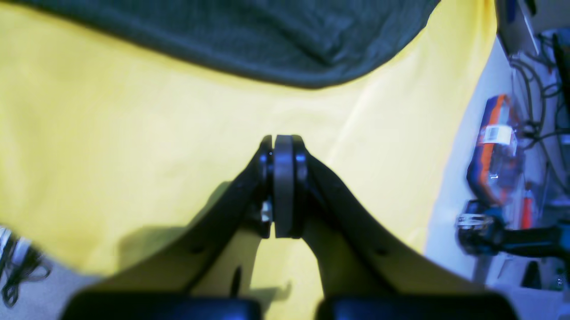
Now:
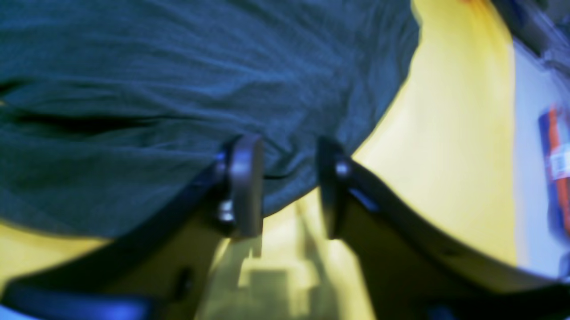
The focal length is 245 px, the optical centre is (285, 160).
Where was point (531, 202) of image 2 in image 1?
[462, 151]
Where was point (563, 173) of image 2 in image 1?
[492, 139]
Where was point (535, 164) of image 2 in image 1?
[474, 128]
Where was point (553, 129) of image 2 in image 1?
[497, 110]
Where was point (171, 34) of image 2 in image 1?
out of view
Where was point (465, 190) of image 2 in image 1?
[431, 126]
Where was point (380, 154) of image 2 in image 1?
[391, 77]
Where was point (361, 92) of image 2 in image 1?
[393, 23]
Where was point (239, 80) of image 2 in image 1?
out of view
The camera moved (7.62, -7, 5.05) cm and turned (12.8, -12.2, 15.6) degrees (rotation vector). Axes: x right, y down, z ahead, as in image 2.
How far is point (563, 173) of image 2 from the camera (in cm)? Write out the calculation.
Same point in image 1: (492, 139)
Lens distortion: too large to triangulate
Depth: about 28.2 cm
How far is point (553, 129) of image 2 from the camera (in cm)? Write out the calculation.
Same point in image 1: (497, 110)
Lens distortion: too large to triangulate
Depth: about 30.8 cm
